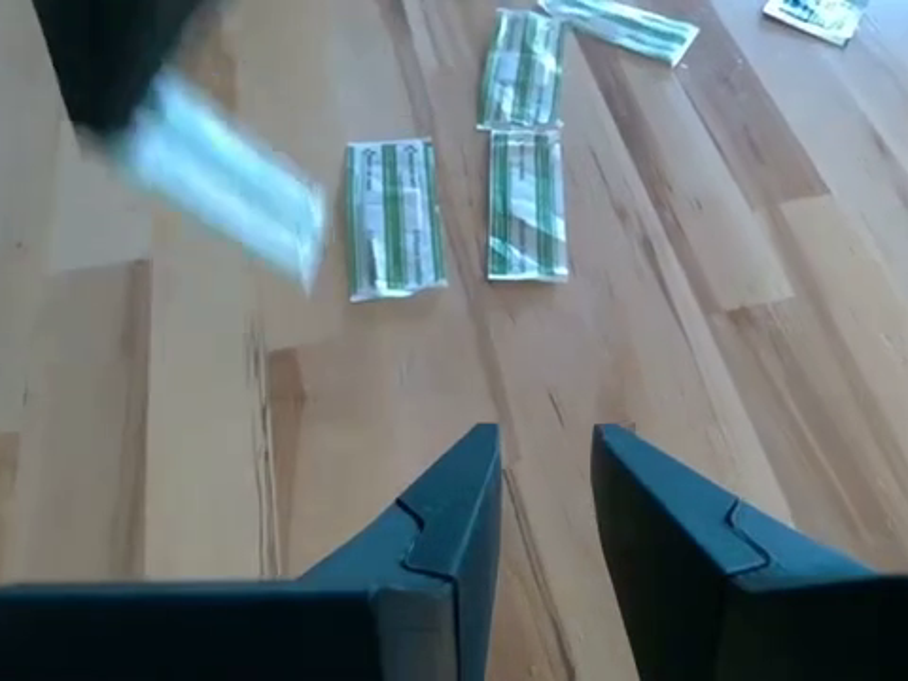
**Question:** Would you say the square packet at (394, 218) is wider than 2 cm?
**Answer:** yes

**Question:** Estimate how far from the lens the square packet at (394, 218) is. (in centimetres) No need to be exact. Number only.
**Answer:** 27

